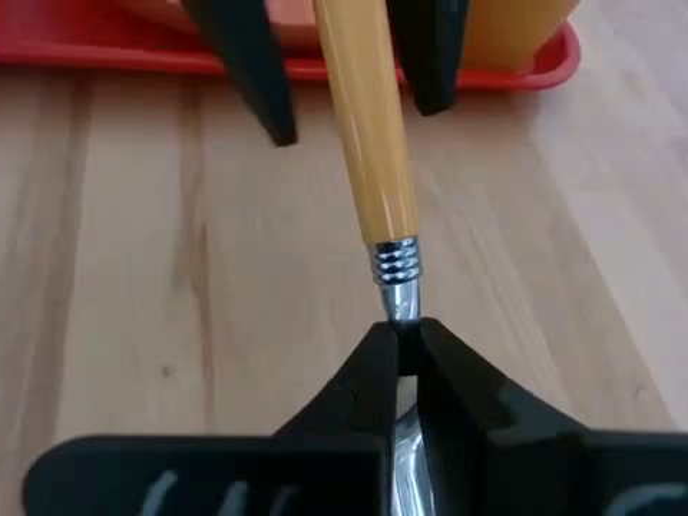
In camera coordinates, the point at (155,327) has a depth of 16 centimeters.
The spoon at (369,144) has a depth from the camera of 9 centimeters.
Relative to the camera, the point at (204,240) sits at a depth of 19 centimeters.
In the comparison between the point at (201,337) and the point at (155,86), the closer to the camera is the point at (201,337).
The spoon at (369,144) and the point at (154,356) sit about 11 centimeters from each other.
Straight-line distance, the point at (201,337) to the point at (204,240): 4 centimeters.
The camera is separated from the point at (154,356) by 16 centimeters.
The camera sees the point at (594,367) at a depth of 20 centimeters.
